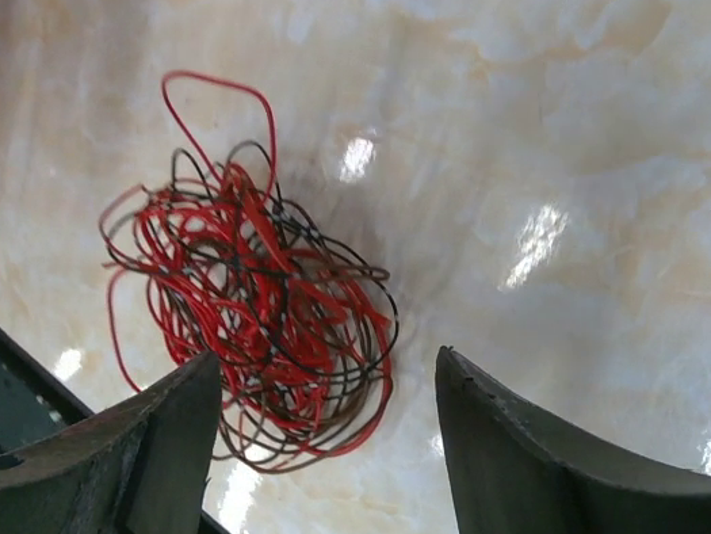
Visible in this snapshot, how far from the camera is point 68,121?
0.318 m

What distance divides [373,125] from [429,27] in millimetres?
42

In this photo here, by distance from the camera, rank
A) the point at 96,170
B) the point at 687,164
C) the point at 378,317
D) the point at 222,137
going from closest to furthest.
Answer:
the point at 687,164, the point at 378,317, the point at 222,137, the point at 96,170

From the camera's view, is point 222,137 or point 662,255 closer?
point 662,255

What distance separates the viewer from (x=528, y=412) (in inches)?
3.92

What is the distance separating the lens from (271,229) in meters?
0.197

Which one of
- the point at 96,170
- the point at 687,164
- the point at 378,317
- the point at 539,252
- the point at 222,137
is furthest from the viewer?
the point at 96,170

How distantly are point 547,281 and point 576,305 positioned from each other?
13mm

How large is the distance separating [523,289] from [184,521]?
13.9 centimetres

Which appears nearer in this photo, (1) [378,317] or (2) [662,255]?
(2) [662,255]

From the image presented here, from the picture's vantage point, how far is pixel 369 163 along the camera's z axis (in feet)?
0.737

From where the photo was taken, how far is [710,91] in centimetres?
16.8

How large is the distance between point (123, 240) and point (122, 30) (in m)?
0.115

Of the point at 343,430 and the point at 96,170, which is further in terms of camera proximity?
the point at 96,170

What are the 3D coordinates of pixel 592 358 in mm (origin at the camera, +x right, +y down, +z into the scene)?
(83, 32, 186)

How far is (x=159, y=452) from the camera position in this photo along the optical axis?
0.093 m

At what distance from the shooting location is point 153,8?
280 millimetres

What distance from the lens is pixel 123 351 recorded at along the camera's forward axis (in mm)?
304

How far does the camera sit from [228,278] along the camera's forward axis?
0.712 ft

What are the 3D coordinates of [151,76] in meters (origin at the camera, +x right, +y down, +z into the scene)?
(-0.109, -0.101, 0.283)

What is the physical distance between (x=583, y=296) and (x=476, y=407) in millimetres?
98

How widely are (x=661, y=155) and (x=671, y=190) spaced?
0.012 metres

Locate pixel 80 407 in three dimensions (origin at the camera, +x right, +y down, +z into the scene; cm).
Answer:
(-17.5, 8.9, 32.8)
